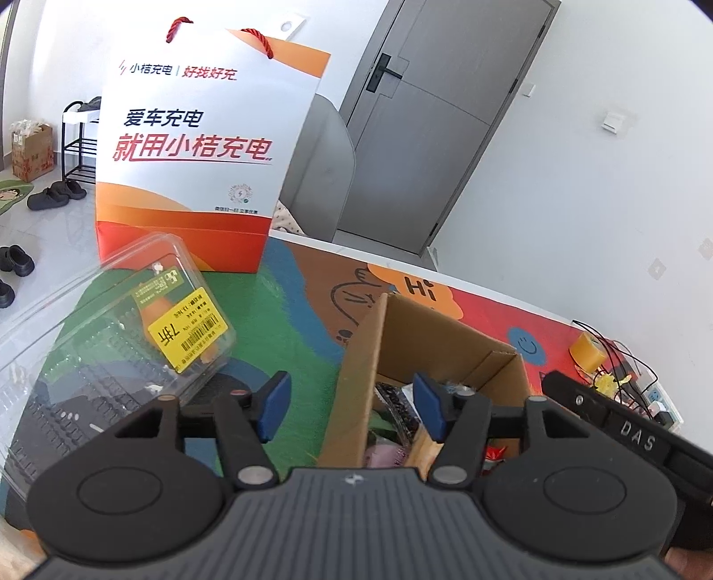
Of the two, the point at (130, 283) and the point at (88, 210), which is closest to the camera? point at (130, 283)
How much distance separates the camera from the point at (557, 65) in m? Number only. 1.153
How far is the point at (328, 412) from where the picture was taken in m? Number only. 0.293
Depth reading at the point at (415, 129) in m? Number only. 1.672
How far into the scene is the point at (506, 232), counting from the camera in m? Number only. 1.467
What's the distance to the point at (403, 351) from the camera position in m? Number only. 0.317
